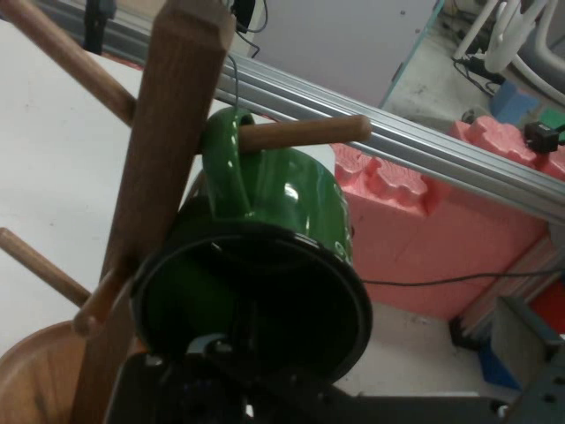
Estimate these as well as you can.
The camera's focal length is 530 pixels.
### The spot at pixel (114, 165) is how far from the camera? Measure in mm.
About 574 mm.

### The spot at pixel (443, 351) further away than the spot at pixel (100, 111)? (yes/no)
Yes.

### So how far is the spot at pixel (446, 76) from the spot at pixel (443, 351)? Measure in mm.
About 1861 mm.

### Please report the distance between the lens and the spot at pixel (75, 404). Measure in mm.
About 342 mm.

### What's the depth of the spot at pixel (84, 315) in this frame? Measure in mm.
About 179 mm.

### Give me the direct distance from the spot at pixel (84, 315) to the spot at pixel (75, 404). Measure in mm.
About 196 mm.

